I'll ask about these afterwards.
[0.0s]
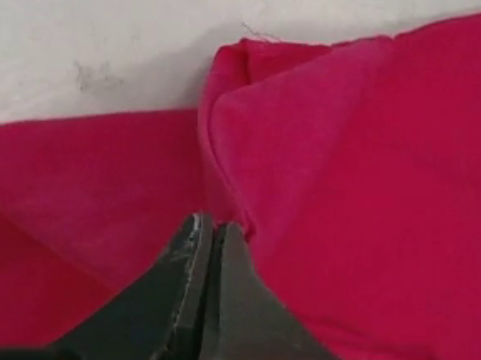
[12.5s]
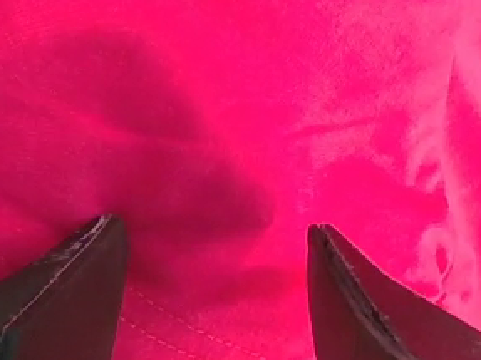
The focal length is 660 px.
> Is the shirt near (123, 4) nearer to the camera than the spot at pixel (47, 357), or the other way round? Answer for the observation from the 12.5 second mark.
the spot at pixel (47, 357)
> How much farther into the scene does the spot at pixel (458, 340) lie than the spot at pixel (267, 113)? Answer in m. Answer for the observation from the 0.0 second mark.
0.073 m
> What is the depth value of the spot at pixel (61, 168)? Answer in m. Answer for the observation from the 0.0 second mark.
0.253 m
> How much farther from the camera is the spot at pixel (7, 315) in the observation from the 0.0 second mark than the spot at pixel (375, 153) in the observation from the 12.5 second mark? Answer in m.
0.081 m
